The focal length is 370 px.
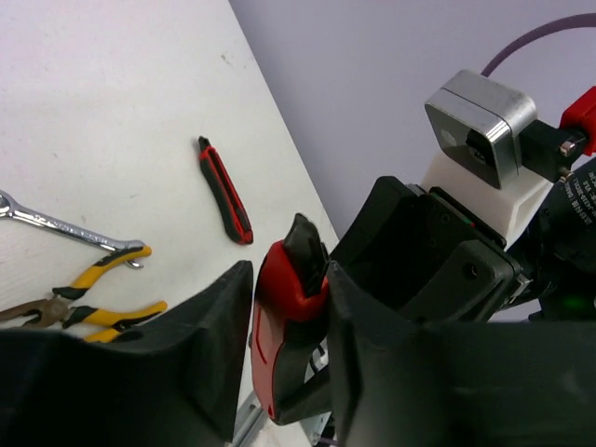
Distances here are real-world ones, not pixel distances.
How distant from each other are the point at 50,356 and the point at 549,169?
0.17 metres

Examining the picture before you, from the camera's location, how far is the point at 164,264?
0.40 metres

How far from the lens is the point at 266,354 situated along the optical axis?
14.9 cm

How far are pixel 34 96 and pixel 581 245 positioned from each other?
0.44 metres

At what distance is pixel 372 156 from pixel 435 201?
53.3 cm

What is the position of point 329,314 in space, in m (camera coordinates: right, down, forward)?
(0.009, 0.027, 0.115)

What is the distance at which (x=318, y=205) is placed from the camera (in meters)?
0.73

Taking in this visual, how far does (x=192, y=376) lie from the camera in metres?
0.07

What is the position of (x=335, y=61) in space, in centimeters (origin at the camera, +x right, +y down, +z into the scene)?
(6.4, -30.2, 65.6)

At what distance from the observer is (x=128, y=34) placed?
454 millimetres

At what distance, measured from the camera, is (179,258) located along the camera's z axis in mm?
416

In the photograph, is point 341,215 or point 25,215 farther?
point 341,215

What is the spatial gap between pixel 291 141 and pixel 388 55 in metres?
0.23

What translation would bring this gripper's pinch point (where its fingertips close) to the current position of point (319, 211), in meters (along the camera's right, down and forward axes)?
(0.044, -0.049, 0.575)

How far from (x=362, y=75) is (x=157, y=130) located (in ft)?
1.25

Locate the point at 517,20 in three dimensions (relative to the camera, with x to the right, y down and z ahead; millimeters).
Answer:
(319, -307, 529)

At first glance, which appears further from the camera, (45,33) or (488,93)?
(45,33)

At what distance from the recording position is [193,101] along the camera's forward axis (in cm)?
51.5

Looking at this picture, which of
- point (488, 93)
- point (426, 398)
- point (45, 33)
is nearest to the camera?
point (426, 398)

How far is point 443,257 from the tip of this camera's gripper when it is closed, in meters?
0.08

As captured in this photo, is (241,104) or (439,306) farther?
(241,104)

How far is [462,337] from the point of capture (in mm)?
34

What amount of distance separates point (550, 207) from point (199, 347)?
0.20m

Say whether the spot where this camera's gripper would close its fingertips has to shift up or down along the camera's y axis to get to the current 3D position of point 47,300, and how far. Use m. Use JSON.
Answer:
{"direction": "down", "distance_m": 0.041}

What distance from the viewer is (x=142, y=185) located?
0.41 m

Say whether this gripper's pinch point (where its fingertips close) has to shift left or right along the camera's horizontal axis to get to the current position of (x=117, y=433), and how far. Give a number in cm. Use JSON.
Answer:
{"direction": "left", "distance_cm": 2.0}

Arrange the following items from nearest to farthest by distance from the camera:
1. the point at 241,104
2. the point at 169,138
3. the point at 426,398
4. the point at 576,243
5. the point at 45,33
the point at 426,398 → the point at 576,243 → the point at 45,33 → the point at 169,138 → the point at 241,104
